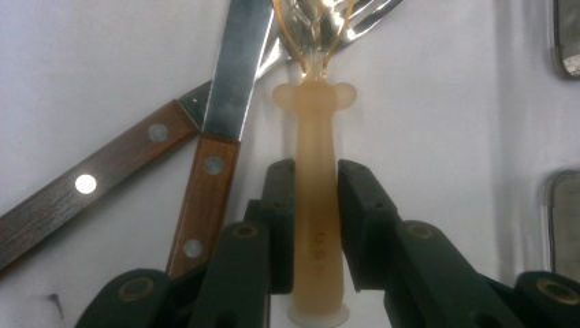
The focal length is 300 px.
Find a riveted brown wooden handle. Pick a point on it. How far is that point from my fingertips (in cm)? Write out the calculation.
Where the fingertips would meet: at (313, 181), depth ≈ 11.2 cm
Riveted brown wooden handle: at (216, 155), depth ≈ 9.5 cm
Ahead = object depth − fingertip depth = 9.5 − 11.2 = -1.7 cm
Right of the fingertips ≈ -3.2 cm
Down from the fingertips ≈ -0.9 cm
Distance = √(ahead² + right² + down²) = √((-1.7)² + (-3.2)² + (-0.9)²) = 3.7 cm
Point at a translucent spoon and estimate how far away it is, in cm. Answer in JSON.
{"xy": [312, 23], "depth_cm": 9.4}
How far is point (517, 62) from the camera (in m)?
0.121
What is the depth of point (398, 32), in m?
0.113
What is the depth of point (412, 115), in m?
0.116
